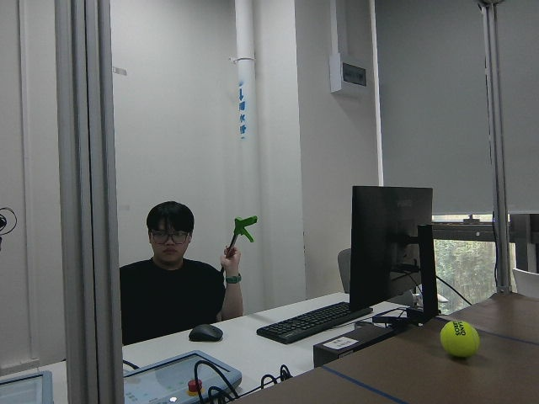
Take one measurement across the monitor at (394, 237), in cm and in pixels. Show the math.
Real size ≈ 32.0 cm
Edge pixels: (393, 296), (396, 187)
Size in pixels = √((396 - 393)² + (296 - 187)²) = 109 px
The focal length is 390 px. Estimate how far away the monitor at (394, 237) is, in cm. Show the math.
Depth = focal length × real size / size in pixels = 390 × 32.0 / 109 = 114.5 cm
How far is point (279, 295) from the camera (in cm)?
258.6
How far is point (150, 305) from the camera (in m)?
1.538
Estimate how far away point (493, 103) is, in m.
1.214
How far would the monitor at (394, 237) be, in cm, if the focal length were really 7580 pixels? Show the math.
Depth = focal length × real size / size in pixels = 7580 × 32.0 / 109 = 2225.3 cm
